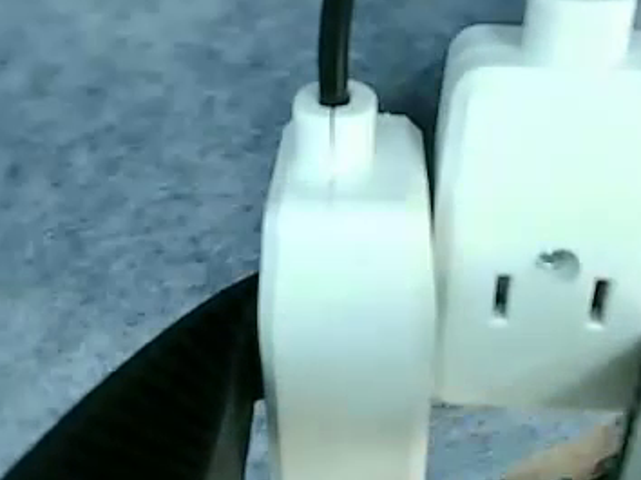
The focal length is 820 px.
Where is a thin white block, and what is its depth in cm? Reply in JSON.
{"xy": [343, 294], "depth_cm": 9.9}
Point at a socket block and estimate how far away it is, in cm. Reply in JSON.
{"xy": [569, 218], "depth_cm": 9.8}
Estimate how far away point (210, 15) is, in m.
0.100
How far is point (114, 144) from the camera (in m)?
0.111
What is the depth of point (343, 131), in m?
0.098
